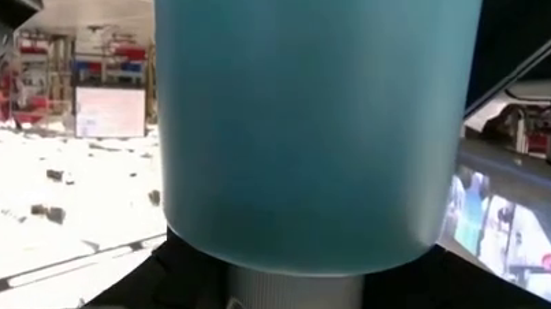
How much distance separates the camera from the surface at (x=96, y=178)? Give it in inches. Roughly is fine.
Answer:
About 181 in
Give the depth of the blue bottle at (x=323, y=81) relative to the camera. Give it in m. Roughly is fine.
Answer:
About 0.06 m
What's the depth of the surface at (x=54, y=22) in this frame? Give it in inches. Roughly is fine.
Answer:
About 167 in
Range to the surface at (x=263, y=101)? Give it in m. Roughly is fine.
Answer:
About 0.06 m
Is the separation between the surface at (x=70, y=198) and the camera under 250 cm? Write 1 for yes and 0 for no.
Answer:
0
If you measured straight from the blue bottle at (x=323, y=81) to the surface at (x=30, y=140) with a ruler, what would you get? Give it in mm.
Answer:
About 5316 mm
